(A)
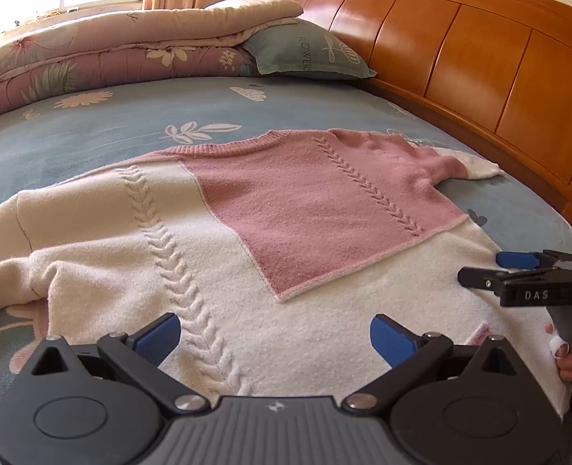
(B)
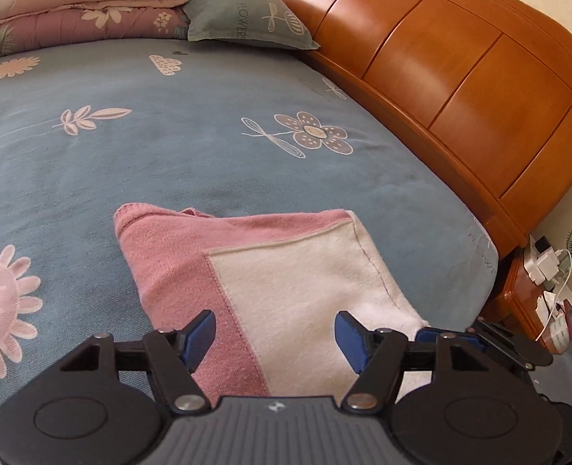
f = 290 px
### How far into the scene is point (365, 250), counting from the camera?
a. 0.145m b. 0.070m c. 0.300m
c.

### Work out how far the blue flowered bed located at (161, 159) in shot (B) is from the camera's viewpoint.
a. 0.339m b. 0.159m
a.

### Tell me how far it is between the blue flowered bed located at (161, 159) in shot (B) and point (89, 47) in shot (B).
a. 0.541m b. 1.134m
a.

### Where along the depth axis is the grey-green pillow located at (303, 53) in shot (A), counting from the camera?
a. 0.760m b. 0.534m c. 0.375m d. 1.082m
a.

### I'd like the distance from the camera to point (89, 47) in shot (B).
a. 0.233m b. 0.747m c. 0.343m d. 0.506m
d.

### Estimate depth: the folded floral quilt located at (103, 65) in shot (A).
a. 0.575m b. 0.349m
a.

